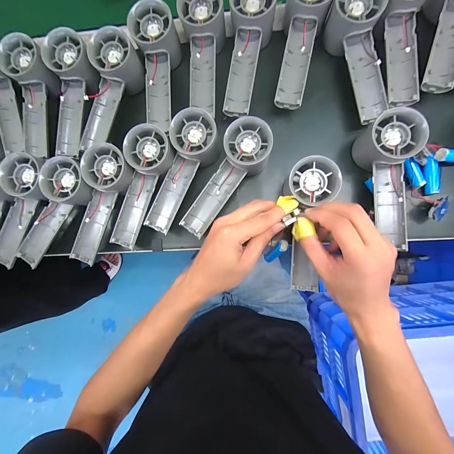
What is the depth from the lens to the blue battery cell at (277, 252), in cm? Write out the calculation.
Opposite edges: (265, 260), (287, 242)
Real span across the line of sight: about 4.0 cm
Span in the image = sqrt((287 - 265)^2 + (260 - 242)^2) = 28 px
Focal length: about 220 px
Depth = focal length * real span / span in the image = 220 * 4.0 / 28 = 31.4 cm
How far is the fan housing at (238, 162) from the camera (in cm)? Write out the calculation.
Opposite edges: (261, 119), (199, 238)
Real span across the line of sight: about 17.9 cm
Span in the image = sqrt((261 - 199)^2 + (238 - 119)^2) = 134 px
Depth = focal length * real span / span in the image = 220 * 17.9 / 134 = 29.4 cm
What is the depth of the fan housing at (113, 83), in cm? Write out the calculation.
Opposite edges: (111, 25), (103, 142)
Real span across the line of sight: about 15.8 cm
Span in the image = sqrt((111 - 103)^2 + (142 - 25)^2) = 117 px
Depth = focal length * real span / span in the image = 220 * 15.8 / 117 = 29.7 cm
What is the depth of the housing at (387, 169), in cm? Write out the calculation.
Opposite edges: (411, 107), (386, 237)
Real span across the line of sight: about 15.7 cm
Span in the image = sqrt((411 - 386)^2 + (237 - 107)^2) = 132 px
Depth = focal length * real span / span in the image = 220 * 15.7 / 132 = 26.2 cm
